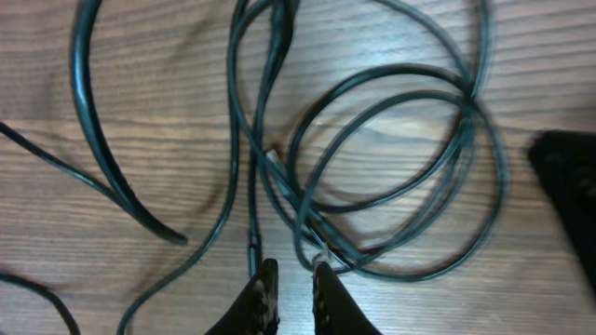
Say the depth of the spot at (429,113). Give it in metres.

0.179 m.

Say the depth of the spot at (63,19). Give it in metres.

0.177 m.

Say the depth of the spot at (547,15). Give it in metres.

0.166 m.

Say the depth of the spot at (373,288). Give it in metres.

0.202 m.

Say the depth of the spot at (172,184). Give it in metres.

0.194 m.

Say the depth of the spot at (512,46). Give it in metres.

0.170 m.

